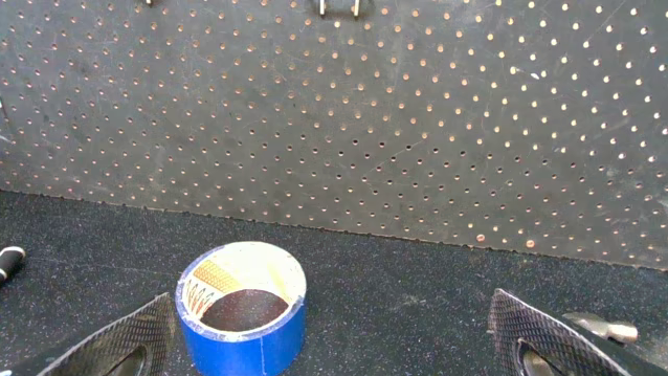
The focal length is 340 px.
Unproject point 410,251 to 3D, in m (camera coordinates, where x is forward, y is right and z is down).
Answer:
(0.356, 0.080, 0.066)

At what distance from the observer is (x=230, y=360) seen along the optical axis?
213 mm

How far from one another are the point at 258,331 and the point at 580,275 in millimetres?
319

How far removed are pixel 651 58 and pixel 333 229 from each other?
0.314m

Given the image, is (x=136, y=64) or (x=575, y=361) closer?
(x=575, y=361)

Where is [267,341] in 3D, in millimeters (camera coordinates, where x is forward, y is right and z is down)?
(215, -42, 97)

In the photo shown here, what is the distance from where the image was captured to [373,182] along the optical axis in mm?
351

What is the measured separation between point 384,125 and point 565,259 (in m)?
0.241

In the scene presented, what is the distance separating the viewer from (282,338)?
224 mm

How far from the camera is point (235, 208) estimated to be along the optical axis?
0.383 meters

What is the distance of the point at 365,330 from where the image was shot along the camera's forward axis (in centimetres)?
27.1

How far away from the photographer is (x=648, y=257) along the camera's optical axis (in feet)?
1.150

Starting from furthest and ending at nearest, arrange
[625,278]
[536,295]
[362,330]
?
[625,278]
[536,295]
[362,330]

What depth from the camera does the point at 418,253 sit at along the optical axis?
35.4 cm

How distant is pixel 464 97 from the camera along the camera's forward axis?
0.306 metres

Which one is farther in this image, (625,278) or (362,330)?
(625,278)

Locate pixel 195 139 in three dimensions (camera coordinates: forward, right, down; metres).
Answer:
(0.354, -0.143, -0.050)

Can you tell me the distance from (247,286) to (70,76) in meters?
0.276

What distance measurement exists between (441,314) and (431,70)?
210 millimetres

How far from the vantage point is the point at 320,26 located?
0.297 meters

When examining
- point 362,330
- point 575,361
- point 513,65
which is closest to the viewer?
point 575,361

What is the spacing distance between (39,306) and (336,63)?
1.043 feet

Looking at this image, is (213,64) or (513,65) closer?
(513,65)
